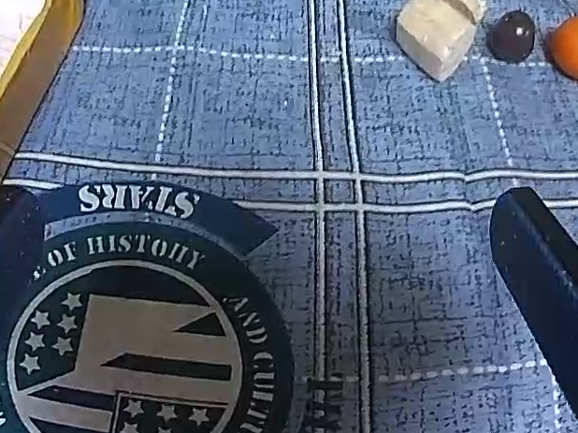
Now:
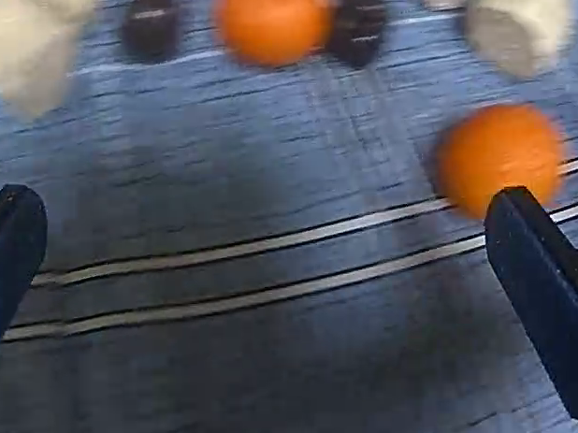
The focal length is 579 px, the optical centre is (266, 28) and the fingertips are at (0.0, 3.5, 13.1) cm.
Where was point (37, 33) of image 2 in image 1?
[460, 25]
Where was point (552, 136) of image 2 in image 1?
out of view
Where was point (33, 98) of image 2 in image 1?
[446, 67]
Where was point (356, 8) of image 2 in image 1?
out of view
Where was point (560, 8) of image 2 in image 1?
out of view
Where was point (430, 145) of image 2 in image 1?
out of view
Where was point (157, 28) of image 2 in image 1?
[522, 40]
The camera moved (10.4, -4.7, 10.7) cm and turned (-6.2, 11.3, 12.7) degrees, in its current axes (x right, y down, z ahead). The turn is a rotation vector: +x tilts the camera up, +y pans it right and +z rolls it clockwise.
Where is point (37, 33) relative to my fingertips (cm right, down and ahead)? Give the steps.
Match in image 1: (460, 25)
Lens distortion: too large to triangulate
Estimated depth ≈ 16.9 cm
Right of the camera ≈ -7.1 cm
Down from the camera ≈ 0.1 cm
Offset = (right, down, depth) - fingertips = (-7.1, 0.1, 16.9) - (0.0, 3.5, 13.1) = (-7.1, -3.4, 3.8) cm
Would closing now pinch that exact spot? no
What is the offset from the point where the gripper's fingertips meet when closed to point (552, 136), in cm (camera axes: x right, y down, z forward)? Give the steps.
Match in image 1: out of view, so can't triangulate
Estimated depth ≈ 14.4 cm
Right of the camera ≈ 7.9 cm
Down from the camera ≈ 3.0 cm
Offset = (right, down, depth) - fingertips = (7.9, 3.0, 14.4) - (0.0, 3.5, 13.1) = (7.9, -0.5, 1.3) cm
Would closing now pinch that exact spot? no
